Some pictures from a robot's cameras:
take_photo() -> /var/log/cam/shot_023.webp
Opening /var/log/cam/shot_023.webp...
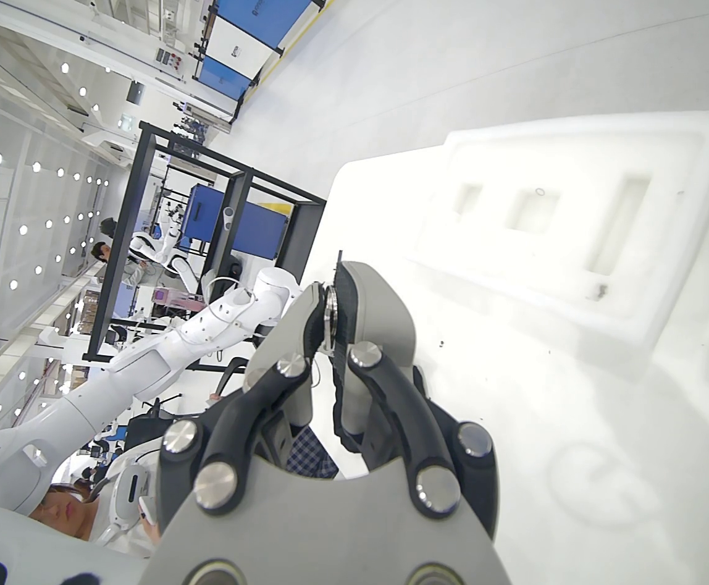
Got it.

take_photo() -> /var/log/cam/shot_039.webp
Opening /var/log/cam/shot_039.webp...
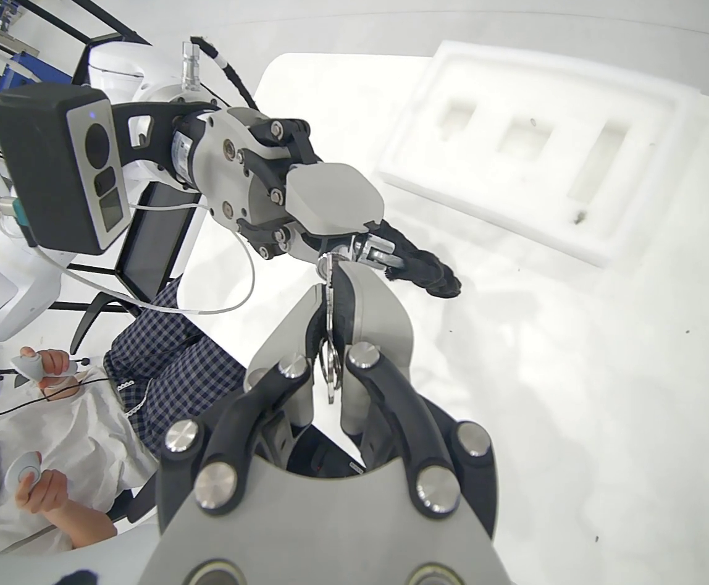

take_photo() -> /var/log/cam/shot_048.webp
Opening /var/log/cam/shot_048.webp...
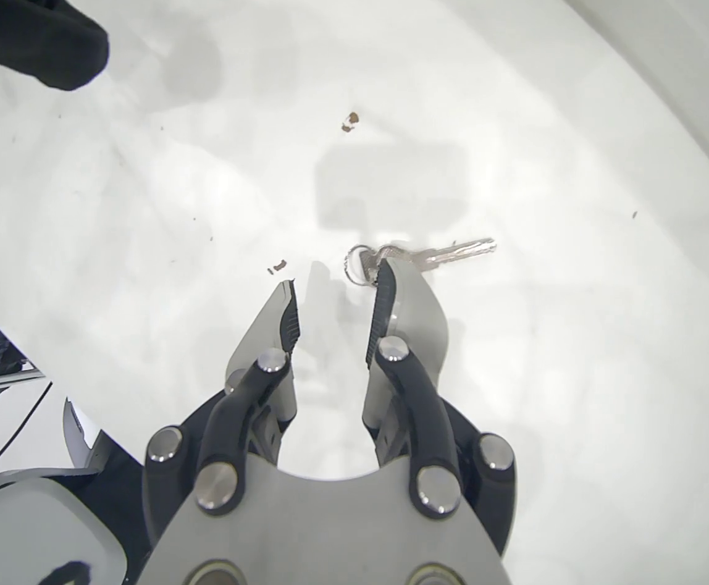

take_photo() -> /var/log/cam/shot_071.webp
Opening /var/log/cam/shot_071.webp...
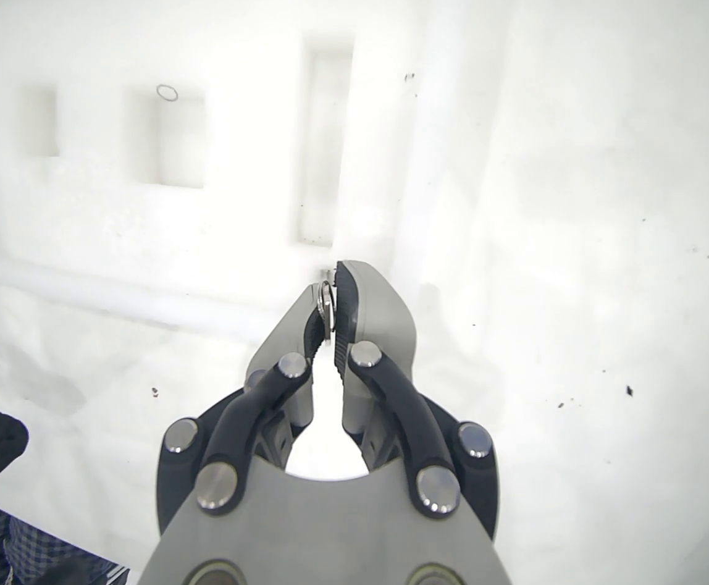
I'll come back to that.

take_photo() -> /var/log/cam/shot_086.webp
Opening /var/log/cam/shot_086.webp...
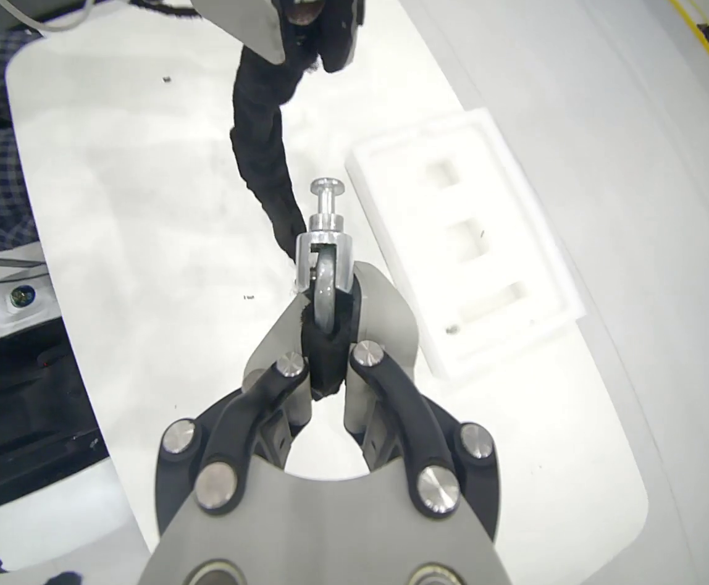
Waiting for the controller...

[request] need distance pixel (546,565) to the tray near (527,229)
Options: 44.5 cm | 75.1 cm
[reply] 44.5 cm
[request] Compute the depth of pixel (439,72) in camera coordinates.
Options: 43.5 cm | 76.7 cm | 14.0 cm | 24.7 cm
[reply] 43.5 cm
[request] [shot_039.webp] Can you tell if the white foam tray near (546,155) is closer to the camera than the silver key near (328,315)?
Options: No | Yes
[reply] No
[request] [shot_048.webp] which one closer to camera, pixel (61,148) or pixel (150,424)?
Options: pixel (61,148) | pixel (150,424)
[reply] pixel (61,148)
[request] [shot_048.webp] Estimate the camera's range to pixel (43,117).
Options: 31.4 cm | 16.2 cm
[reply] 16.2 cm
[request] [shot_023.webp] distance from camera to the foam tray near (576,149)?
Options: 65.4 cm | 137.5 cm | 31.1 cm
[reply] 31.1 cm
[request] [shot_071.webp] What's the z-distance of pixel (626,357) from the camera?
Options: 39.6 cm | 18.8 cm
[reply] 18.8 cm
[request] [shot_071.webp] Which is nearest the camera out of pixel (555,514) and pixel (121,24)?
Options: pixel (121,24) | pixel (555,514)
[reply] pixel (121,24)
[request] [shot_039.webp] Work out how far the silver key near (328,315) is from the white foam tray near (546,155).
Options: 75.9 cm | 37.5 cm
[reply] 37.5 cm
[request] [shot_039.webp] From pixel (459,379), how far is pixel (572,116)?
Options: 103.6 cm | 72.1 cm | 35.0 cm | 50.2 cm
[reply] 35.0 cm
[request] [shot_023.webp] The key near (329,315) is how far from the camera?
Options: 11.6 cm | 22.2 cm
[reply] 11.6 cm
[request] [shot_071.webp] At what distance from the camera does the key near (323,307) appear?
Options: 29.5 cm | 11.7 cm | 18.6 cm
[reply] 11.7 cm
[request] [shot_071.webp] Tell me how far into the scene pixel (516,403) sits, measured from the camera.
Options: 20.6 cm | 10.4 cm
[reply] 20.6 cm
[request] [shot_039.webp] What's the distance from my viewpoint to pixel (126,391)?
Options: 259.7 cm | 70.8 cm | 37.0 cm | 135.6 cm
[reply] 70.8 cm
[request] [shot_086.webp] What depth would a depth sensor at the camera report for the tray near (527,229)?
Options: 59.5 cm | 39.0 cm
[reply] 39.0 cm
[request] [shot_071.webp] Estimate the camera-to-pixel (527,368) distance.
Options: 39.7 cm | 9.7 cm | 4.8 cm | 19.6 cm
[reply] 19.6 cm
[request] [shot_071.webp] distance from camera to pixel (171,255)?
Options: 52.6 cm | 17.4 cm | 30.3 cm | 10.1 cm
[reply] 17.4 cm
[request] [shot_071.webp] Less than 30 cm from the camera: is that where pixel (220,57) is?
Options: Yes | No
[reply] Yes
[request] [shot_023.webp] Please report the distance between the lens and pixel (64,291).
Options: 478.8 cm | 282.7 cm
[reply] 478.8 cm
